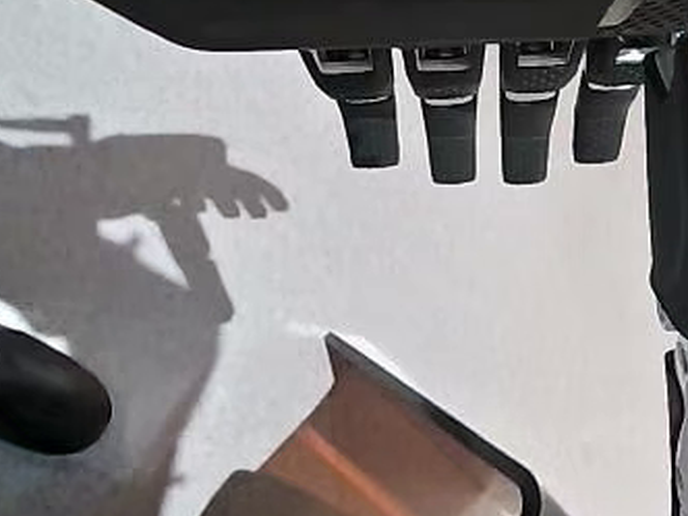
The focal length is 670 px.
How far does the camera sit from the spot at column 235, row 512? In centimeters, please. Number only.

58.6

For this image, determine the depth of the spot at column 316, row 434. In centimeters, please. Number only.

61.1

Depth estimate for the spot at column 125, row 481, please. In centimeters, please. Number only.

55.5

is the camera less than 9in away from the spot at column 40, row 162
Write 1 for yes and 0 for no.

0

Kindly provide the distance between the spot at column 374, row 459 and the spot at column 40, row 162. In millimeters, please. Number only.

343

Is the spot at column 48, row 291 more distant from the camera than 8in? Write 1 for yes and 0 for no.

1

